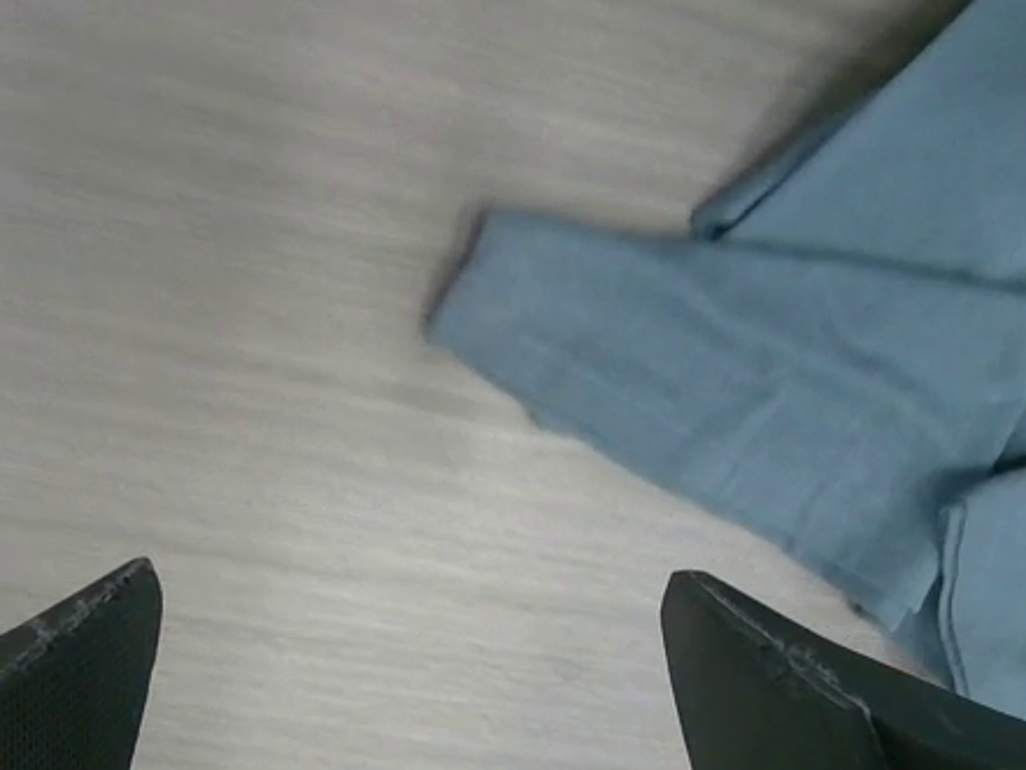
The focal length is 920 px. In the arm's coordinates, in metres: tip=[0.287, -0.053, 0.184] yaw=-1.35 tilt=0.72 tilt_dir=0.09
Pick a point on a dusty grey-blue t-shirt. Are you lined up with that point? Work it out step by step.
Dusty grey-blue t-shirt: pixel (903, 401)
Going straight down, the gripper lands at: (365, 446)
Gap right in the image ≈ 0.196 m
Gap up in the image ≈ 0.014 m
Image right, in the arm's axes = (cos(yaw), sin(yaw)) = (cos(-1.35), sin(-1.35)) = (0.219, -0.976)
Image up, in the arm's axes = (-sin(yaw), cos(yaw)) = (0.976, 0.219)
Move = gap right × image right + gap up × image up = 0.196 × (0.219, -0.976) + 0.014 × (0.976, 0.219) = (0.057, -0.188) m
Goal = tip + move = (0.287, -0.053) + (0.057, -0.188) = (0.344, -0.241) m
Length of the move = √(0.057² + (-0.188)²) = 0.196 m
Lined up (within 0.02 m)? 0.196 ≥ 0.02, so no
